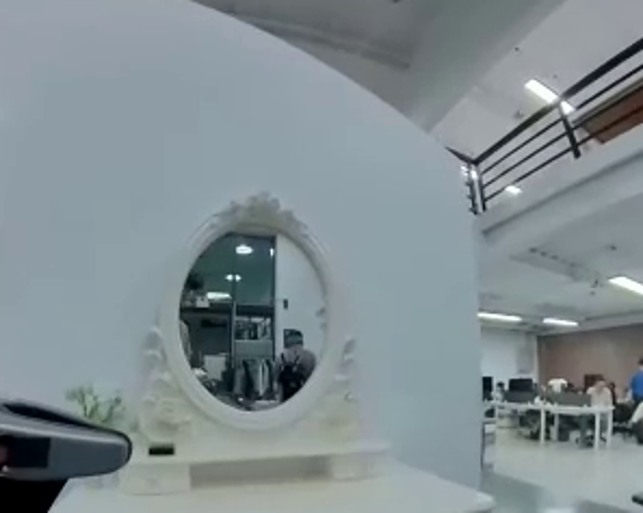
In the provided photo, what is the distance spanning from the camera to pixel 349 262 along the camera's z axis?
116.6 centimetres

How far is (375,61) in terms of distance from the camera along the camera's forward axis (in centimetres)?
515.3

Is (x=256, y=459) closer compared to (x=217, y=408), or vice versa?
(x=256, y=459)

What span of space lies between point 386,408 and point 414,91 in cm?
525.2

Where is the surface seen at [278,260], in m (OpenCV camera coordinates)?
(-0.141, 0.012, 1.083)

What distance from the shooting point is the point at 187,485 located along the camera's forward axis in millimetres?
625

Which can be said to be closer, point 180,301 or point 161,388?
point 161,388

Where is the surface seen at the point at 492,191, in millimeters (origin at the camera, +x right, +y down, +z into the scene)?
(2069, -871, 3912)

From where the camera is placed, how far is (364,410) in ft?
3.280

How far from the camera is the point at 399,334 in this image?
113.9 centimetres

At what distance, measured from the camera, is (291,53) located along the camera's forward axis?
1.447m

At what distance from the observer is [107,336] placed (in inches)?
32.51

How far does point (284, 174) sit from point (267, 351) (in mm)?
633

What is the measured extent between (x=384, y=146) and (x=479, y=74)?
3.840 metres

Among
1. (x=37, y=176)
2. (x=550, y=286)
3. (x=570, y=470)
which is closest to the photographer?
(x=37, y=176)

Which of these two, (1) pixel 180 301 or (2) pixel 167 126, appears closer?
(1) pixel 180 301

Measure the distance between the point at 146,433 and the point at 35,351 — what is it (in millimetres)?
433

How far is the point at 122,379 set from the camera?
795 mm

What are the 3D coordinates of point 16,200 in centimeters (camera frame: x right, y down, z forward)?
(-99.8, -26.0, 87.9)

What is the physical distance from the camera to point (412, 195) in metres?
1.371

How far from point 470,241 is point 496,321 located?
182.07 inches

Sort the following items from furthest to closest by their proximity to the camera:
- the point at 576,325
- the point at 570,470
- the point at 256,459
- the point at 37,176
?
the point at 576,325 > the point at 570,470 > the point at 37,176 > the point at 256,459

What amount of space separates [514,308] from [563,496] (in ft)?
10.524
